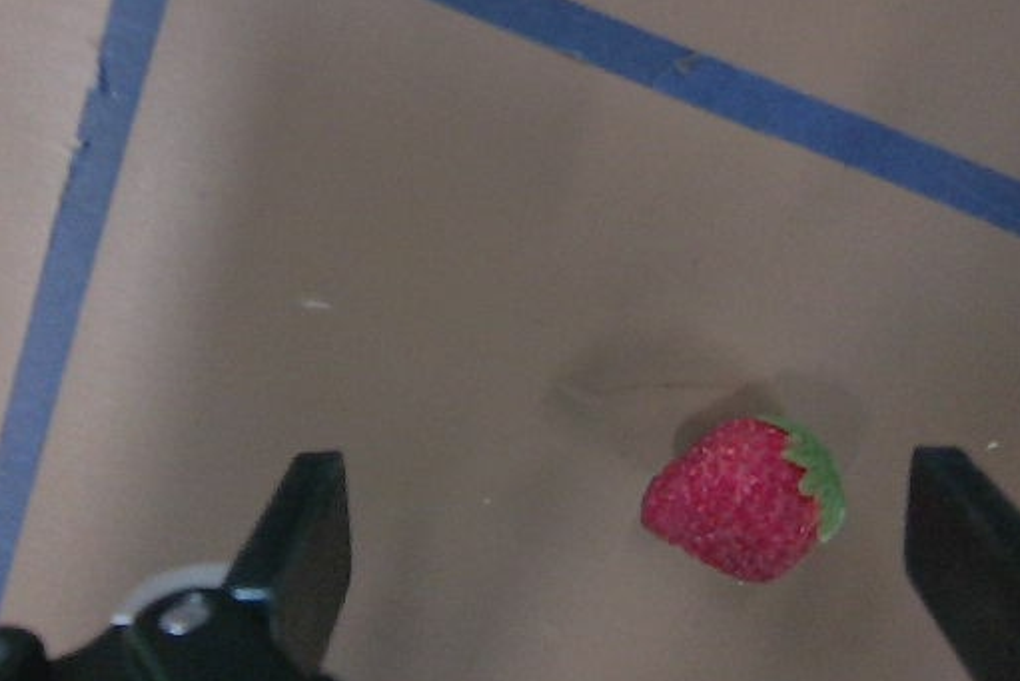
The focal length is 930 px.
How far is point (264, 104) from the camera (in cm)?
18.1
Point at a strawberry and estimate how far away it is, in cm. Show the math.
Location: (747, 502)
Edge pixels: (686, 550), (820, 445)
Apparent size = sqrt((820 - 686)^2 + (550 - 445)^2) = 170 px
True size ≈ 3.5 cm
Distance from the camera = focal length * true size / apparent size = 930 * 3.5 / 170 = 19.1 cm
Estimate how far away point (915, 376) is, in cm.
19.8
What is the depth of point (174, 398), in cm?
20.3
